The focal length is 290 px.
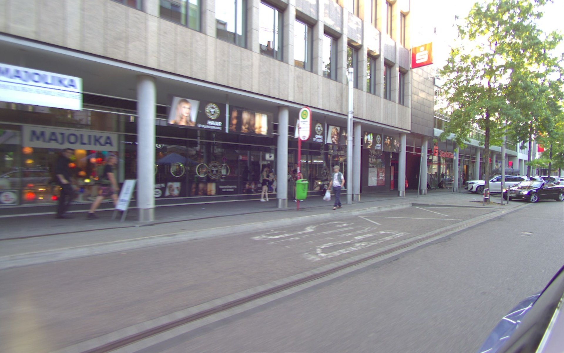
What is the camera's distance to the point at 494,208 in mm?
13371

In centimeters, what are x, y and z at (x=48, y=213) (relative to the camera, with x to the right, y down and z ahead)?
(-710, 119, 900)

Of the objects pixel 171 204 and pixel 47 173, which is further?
pixel 171 204

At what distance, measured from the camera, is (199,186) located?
40.8 ft

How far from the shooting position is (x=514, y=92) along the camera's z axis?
1504cm

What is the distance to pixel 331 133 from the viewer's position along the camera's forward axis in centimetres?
1332

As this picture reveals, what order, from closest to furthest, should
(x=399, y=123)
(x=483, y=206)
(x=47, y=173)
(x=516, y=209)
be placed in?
(x=47, y=173) < (x=516, y=209) < (x=483, y=206) < (x=399, y=123)

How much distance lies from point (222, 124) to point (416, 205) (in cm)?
951

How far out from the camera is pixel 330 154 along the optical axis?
22287 millimetres

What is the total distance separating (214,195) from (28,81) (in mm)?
7590

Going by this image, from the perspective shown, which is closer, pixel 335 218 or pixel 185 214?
pixel 185 214

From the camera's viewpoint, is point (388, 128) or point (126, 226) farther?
point (388, 128)

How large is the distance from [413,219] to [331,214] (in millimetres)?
2782

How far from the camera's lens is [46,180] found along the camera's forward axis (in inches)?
367

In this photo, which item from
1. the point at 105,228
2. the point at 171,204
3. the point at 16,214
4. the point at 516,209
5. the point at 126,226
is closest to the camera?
the point at 105,228

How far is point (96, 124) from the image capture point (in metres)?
9.90

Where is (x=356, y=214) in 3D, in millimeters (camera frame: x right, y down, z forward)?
(2814, 1420, 10515)

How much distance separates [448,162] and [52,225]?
112 feet

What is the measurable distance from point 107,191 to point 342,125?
997cm

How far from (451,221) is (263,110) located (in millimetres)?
8082

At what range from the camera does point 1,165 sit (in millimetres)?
12811

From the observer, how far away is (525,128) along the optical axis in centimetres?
2548

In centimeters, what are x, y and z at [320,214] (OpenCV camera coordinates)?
(137, 129, 939)
